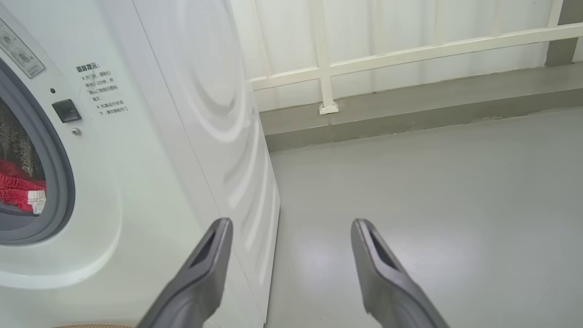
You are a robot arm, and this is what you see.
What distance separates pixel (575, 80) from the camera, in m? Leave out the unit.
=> 1.080
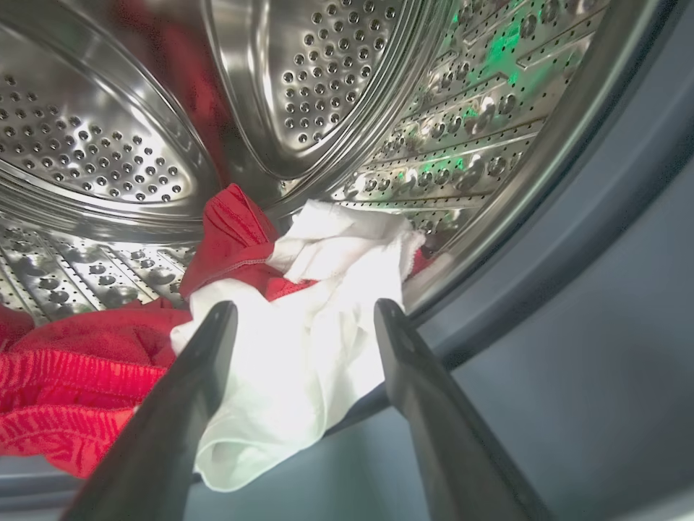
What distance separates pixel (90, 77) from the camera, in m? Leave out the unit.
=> 0.274
